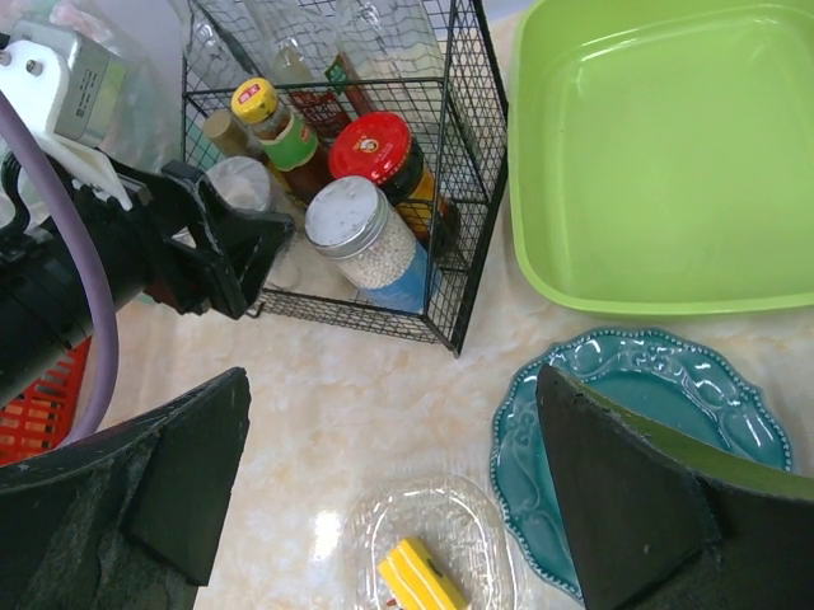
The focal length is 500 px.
Describe the jar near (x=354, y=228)'s position with the gripper's fingertips as the reference point: three values x, y, z in cm, camera axes x right, y down, z forward. [-3.0, -7.2, 16.8]
